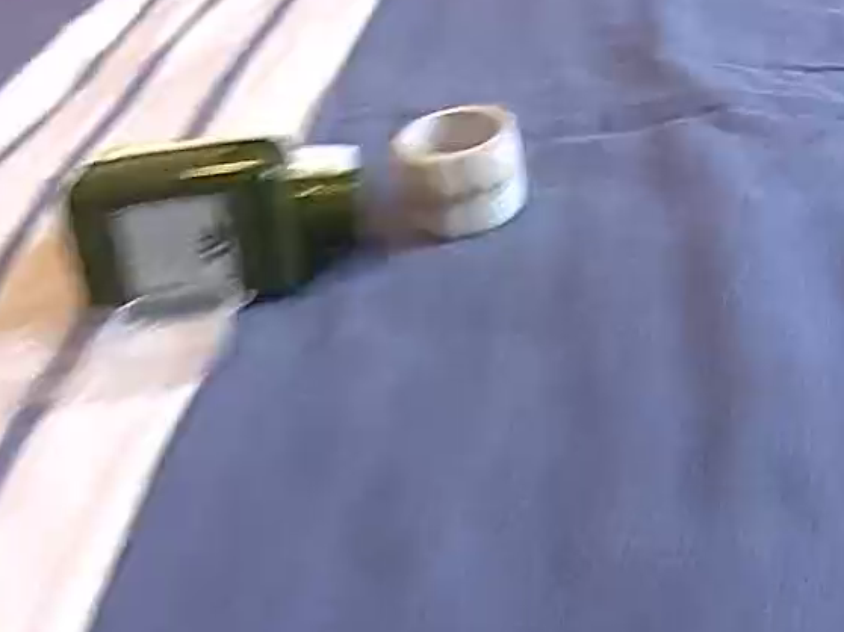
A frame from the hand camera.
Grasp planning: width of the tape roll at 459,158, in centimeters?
3.5 cm
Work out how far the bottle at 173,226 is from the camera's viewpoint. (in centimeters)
22.6 cm
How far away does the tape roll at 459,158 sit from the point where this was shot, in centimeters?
23.5 cm
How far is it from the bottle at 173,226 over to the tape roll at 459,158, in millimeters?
77 mm
